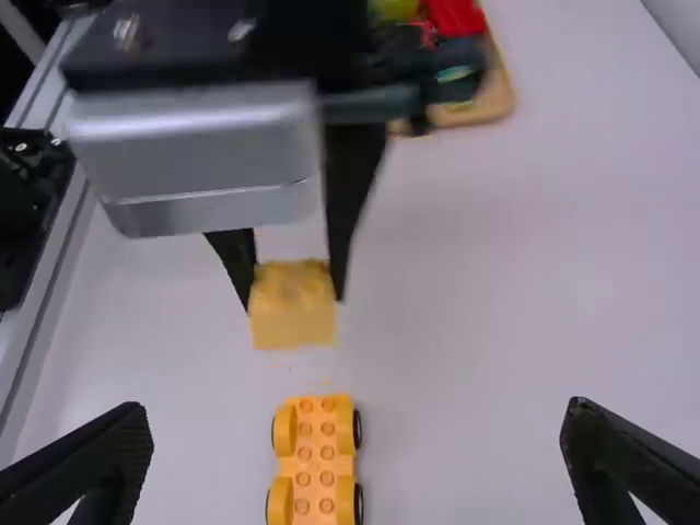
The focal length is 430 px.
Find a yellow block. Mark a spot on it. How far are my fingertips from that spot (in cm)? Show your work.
Where the fingertips would meet: pixel (354, 424), depth ≈ 9.5 cm
Yellow block: pixel (292, 294), depth ≈ 16.8 cm
Ahead = object depth − fingertip depth = 16.8 − 9.5 = 7.3 cm
Right of the fingertips ≈ -2.4 cm
Down from the fingertips ≈ -2.4 cm
Total distance = √(ahead² + right² + down²) = √(7.3² + (-2.4)² + (-2.4)²) = 8.1 cm
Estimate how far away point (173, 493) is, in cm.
30.9
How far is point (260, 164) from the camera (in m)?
0.084
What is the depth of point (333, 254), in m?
0.168
